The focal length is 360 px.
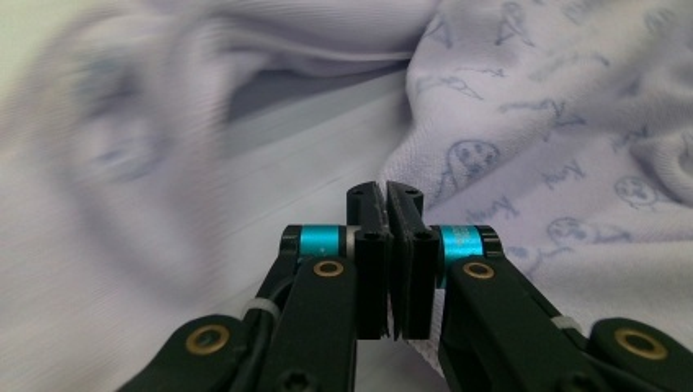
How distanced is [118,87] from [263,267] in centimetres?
8.3

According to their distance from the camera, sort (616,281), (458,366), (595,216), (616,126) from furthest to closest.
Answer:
(616,126)
(595,216)
(616,281)
(458,366)

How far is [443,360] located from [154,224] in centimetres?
11.8

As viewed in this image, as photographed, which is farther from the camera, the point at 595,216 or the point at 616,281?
the point at 595,216

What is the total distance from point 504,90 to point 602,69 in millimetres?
55

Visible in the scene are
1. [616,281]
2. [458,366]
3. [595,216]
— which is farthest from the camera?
[595,216]

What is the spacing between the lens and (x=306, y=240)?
0.273 feet

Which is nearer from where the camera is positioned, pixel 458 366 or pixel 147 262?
pixel 458 366

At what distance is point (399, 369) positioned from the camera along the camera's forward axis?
115mm

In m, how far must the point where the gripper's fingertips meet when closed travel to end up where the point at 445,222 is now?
0.034

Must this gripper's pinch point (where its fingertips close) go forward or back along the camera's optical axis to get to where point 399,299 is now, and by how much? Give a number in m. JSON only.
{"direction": "back", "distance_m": 0.032}

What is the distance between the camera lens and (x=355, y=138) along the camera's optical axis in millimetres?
178

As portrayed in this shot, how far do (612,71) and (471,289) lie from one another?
180 mm

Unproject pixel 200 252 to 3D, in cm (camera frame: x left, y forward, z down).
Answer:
(5.5, 13.4, 2.1)

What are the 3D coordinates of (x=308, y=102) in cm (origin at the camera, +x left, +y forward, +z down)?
(2.1, 19.3, -5.1)

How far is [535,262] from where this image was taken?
0.393ft

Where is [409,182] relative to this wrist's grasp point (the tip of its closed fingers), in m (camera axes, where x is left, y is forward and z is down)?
(-0.013, 0.017, -0.012)

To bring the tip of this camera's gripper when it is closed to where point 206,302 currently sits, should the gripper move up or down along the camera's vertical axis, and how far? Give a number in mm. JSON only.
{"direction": "down", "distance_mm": 30}

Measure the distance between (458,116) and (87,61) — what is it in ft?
0.463

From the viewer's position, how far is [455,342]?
0.073 m

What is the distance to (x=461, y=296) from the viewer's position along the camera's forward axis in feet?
0.219

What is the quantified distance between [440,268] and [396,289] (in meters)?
0.012

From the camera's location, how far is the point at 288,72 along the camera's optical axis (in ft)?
0.681

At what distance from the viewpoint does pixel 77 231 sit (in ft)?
0.442

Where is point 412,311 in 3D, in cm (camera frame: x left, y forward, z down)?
(-1.4, 7.8, 2.5)

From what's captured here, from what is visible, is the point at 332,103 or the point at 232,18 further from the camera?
the point at 332,103

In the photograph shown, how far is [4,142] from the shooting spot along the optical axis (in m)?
0.157
